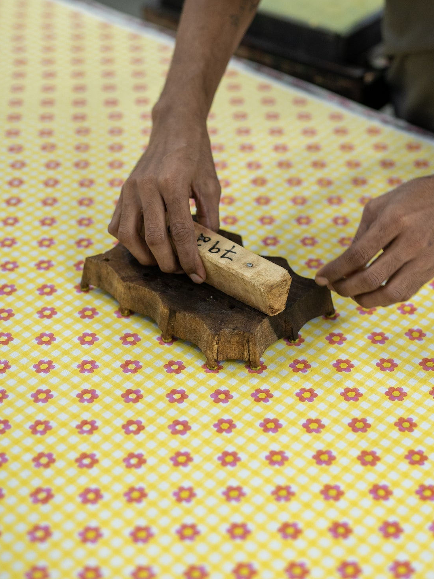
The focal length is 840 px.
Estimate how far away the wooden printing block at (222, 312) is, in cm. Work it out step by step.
Edges: (80, 285), (332, 306)
Real size ≈ 31.4 cm
Apparent size = √((332 − 80)² + (306 − 285)²) = 253 px
Distance from the camera = focal length × real size / apparent size = 840 × 31.4 / 253 = 104.3 cm
